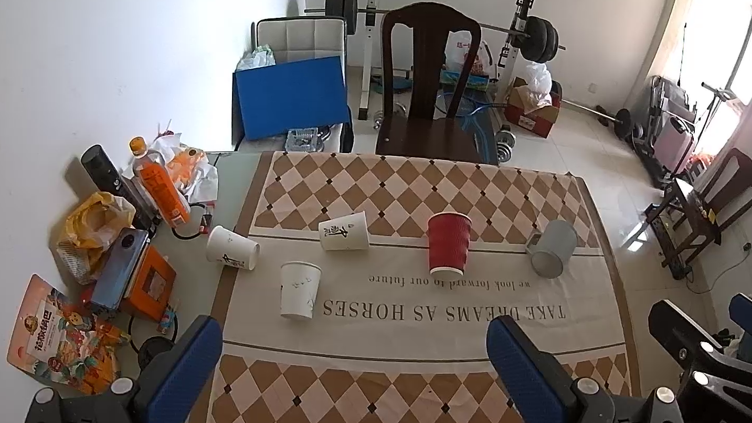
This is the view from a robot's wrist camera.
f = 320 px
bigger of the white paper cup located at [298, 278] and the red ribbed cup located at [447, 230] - the red ribbed cup
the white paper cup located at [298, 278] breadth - 0.061m
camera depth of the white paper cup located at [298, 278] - 0.524m
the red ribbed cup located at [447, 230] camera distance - 0.570m
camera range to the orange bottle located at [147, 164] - 0.509m
